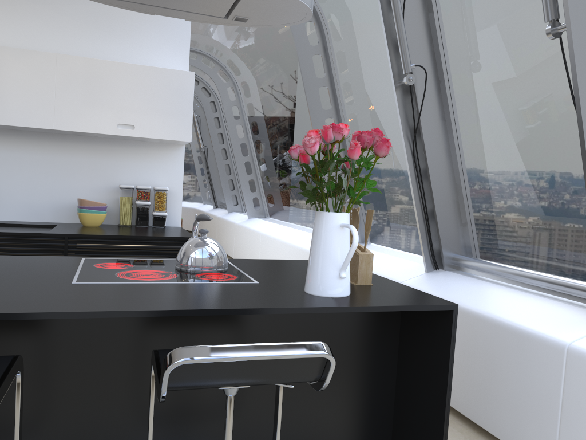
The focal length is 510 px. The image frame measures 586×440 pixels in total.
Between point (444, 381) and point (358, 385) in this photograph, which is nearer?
point (444, 381)

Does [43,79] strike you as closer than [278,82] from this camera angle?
Yes

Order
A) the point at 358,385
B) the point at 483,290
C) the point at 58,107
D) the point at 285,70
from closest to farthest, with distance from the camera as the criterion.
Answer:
the point at 358,385 < the point at 483,290 < the point at 58,107 < the point at 285,70

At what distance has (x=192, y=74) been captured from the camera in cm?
375

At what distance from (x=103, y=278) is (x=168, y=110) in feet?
7.15

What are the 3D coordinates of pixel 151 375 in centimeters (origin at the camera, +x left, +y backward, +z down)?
(40, -145, 44)

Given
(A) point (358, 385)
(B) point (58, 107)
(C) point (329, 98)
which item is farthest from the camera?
(C) point (329, 98)

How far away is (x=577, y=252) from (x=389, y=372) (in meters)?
1.32

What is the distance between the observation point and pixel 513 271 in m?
2.92

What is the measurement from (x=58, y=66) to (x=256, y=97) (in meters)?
4.00

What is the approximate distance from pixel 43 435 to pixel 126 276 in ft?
1.86

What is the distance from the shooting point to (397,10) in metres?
3.11

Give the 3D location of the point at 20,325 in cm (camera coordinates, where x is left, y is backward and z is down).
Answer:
(85, -158, 33)

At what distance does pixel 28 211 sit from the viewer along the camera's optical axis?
3.77m

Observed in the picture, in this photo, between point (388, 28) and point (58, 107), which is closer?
point (388, 28)

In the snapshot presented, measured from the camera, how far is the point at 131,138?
3.84 meters

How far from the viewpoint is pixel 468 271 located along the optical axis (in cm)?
330

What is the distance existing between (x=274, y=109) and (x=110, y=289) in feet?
17.3

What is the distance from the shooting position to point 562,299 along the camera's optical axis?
2.62 m

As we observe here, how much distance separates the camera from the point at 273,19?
2194 mm

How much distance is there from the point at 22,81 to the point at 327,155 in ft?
8.56

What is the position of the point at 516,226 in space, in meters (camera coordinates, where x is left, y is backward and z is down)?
(-1.32, -3.00, 0.04)

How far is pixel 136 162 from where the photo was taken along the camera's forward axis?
157 inches
